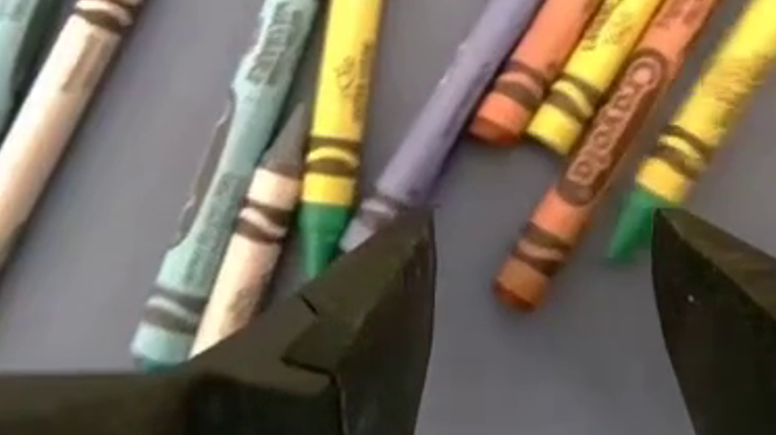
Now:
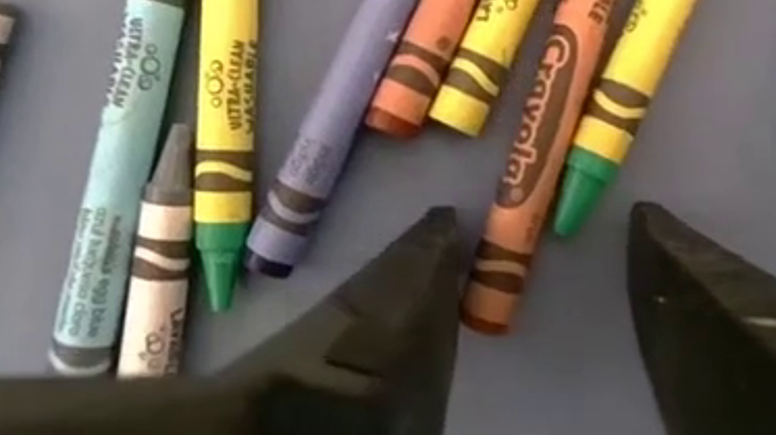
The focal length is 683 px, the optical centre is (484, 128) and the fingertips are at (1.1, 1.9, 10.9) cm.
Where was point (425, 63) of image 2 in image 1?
[532, 81]
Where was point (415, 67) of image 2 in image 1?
[523, 84]
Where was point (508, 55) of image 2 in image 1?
[606, 83]
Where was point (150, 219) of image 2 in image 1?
[262, 185]
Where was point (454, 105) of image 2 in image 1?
[551, 123]
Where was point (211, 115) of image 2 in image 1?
[338, 105]
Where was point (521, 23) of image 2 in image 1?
[621, 56]
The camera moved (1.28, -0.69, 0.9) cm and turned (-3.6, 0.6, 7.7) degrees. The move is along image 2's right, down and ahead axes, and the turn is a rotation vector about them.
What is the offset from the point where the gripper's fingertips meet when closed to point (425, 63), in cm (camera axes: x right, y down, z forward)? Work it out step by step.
In image 1: (532, 81)
Lens distortion: small
With the camera's turn undone = (532, 81) rotated by (3.6, -0.6, -7.7) degrees = (515, 32)
Shift in x = 515 - 425 = 90 px
Pixels from centre = 515 - 484 = 31 px
Depth = (focal length * move right - pixels from centre * move ahead) / shift = (683 * 1.28 - 31 * 0.9) / 90 = (874.24 - 27.9) / 90 = 846.34 / 90 = 9.4 cm
Right of the camera = (x - centre x) * depth / focal length = (425 - 484) * 9.4 / 683 = -0.8 cm
Down from the camera = (y - centre y) * depth / focal length = (63 - 128) * 9.4 / 683 = -0.9 cm
Offset = (right, down, depth) - fingertips = (-0.8, -0.9, 9.4) - (1.1, 1.9, 10.9) = (-1.9, -2.8, -1.5) cm
Would closing now pinch that exact spot? no
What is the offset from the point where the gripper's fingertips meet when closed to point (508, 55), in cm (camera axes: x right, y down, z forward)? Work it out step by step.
In image 1: (606, 83)
Lens distortion: small
With the camera's turn undone = (606, 83) rotated by (3.6, -0.6, -7.7) degrees = (589, 24)
Shift in x = 589 - 508 = 81 px
Pixels from centre = 589 - 484 = 105 px
Depth = (focal length * move right - pixels from centre * move ahead) / shift = (683 * 1.28 - 105 * 0.9) / 81 = (874.24 - 94.5) / 81 = 779.74 / 81 = 9.6 cm
Right of the camera = (x - centre x) * depth / focal length = (508 - 484) * 9.6 / 683 = 0.3 cm
Down from the camera = (y - centre y) * depth / focal length = (55 - 128) * 9.6 / 683 = -1.0 cm
Offset = (right, down, depth) - fingertips = (0.3, -1.0, 9.6) - (1.1, 1.9, 10.9) = (-0.8, -2.9, -1.3) cm
Would closing now pinch that exact spot? no
